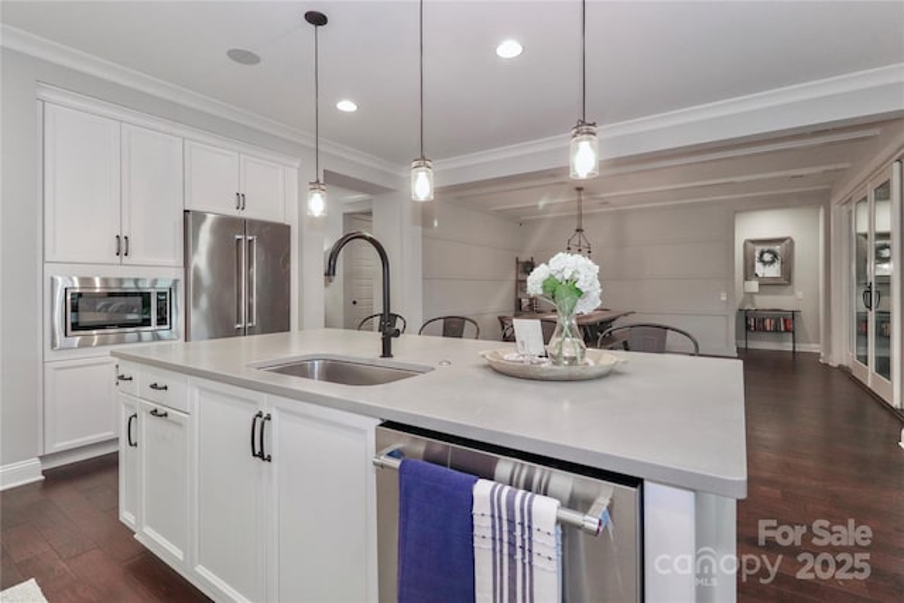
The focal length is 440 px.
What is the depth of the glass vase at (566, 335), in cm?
151.9
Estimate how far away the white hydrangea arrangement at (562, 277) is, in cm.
145.1
